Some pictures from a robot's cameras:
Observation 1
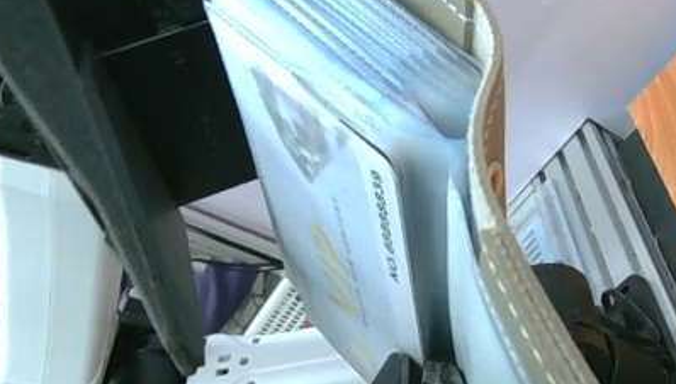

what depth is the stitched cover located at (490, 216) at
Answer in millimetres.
107
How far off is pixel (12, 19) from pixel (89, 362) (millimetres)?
285
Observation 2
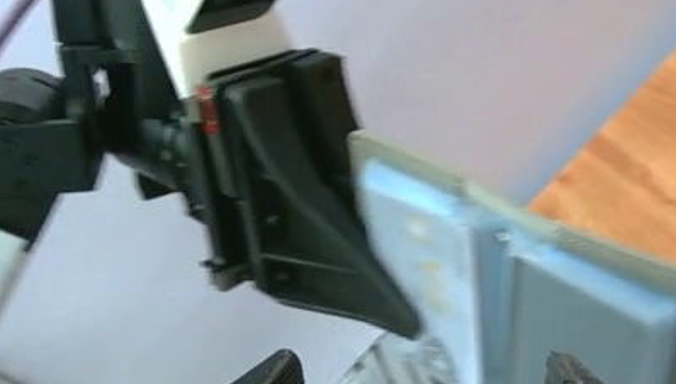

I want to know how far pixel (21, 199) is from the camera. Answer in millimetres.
379
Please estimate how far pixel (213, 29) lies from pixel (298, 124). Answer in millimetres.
51
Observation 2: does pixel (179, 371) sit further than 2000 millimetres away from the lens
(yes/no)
No
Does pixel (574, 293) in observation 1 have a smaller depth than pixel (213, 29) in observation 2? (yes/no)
No
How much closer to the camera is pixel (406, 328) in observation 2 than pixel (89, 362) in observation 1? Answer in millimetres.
124
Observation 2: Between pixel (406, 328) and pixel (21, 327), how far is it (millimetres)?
585
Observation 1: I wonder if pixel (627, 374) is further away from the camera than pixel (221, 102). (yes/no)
Yes
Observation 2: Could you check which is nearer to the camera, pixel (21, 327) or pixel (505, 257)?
pixel (505, 257)
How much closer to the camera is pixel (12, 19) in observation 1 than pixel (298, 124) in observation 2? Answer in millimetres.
141
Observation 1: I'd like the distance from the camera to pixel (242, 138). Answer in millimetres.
224
